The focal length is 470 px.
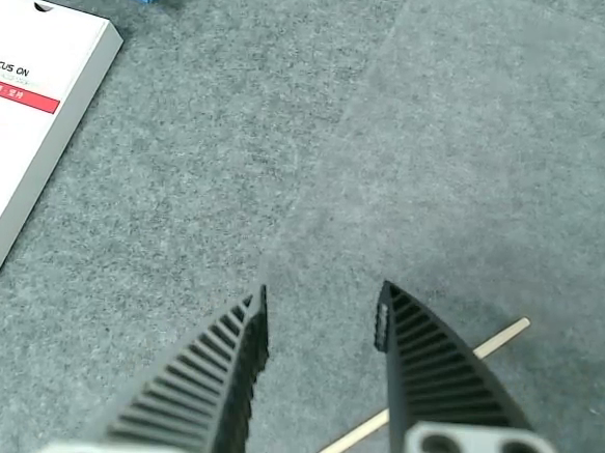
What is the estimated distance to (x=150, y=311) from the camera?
0.279 metres

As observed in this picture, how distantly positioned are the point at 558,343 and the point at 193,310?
206 mm

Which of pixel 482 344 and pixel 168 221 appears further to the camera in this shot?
pixel 168 221

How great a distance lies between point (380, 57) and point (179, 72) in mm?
137

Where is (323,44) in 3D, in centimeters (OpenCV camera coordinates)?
(1.4, -12.4, 31.9)

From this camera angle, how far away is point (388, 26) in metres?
0.319

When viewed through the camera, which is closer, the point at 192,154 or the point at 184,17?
the point at 192,154

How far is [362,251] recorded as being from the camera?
0.913ft

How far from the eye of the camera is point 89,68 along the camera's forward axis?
30.8 centimetres

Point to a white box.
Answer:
[32, 110]

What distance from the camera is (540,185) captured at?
0.920ft

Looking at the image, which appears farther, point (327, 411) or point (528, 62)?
point (528, 62)

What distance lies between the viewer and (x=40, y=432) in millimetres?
265

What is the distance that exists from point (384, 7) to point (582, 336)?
9.50 inches

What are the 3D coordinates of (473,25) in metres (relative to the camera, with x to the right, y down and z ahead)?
(0.115, -0.135, 0.313)

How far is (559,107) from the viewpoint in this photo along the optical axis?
293 millimetres

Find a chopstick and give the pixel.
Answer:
[503,335]

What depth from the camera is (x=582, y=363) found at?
0.253 metres

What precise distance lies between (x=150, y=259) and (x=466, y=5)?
0.878 feet
